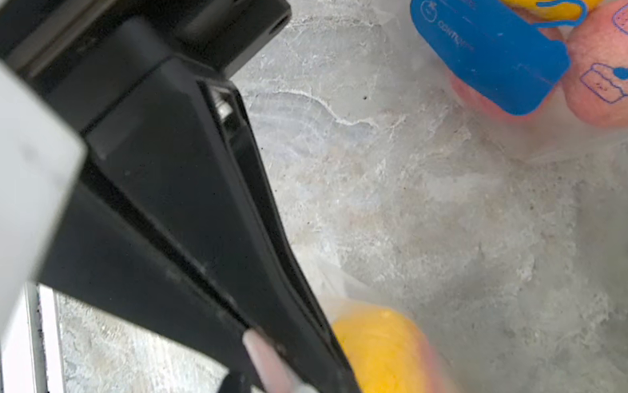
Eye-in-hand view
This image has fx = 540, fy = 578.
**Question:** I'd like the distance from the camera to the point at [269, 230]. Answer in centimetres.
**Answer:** 11.4

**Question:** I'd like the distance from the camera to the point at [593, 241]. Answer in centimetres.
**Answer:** 33.4

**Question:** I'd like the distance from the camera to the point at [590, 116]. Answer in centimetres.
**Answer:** 28.5

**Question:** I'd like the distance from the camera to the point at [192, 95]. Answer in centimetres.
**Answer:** 9.3

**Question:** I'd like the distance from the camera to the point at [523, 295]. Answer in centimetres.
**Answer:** 33.4

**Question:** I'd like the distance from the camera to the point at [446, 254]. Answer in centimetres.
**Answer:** 34.0

